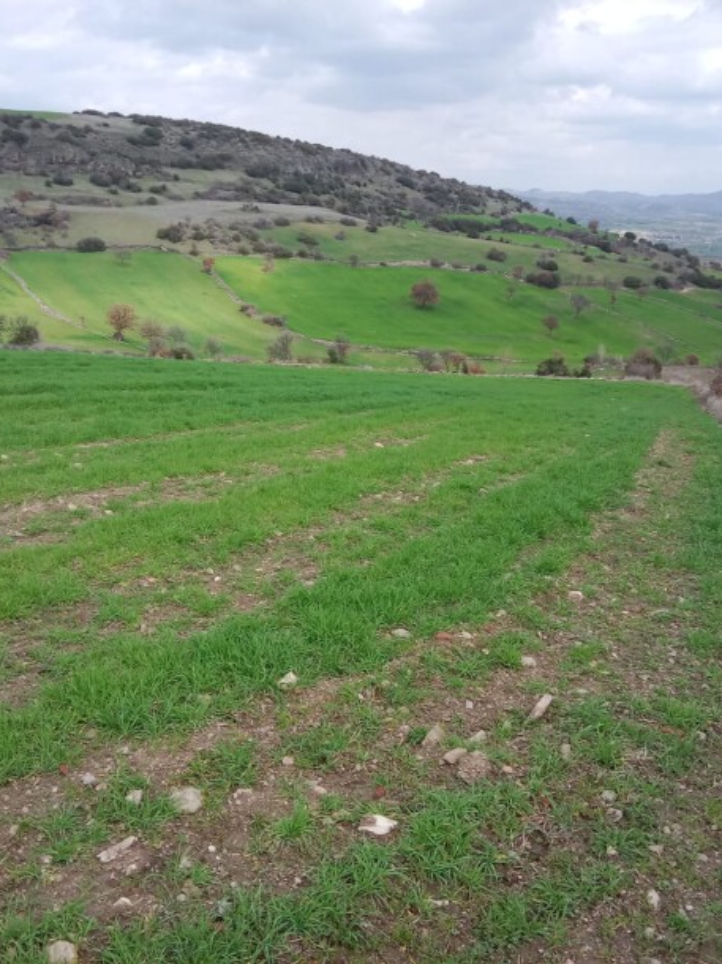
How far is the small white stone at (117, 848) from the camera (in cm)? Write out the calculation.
Endpoints: (98, 859), (137, 839)
Physical size ≈ 26.6 cm
Size in pixels = √((137 - 98)² + (859 - 839)²) = 44 px
Focal length ≈ 670 px
Depth = focal length · physical size / size in pixels = 670 · 26.6 / 44 = 405.0 cm
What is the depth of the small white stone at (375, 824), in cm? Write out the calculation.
Endpoints: (363, 819), (393, 830)
Physical size ≈ 21.1 cm
Size in pixels = √((393 - 363)² + (830 - 819)²) = 32 px
Depth = focal length · physical size / size in pixels = 670 · 21.1 / 32 = 441.8 cm
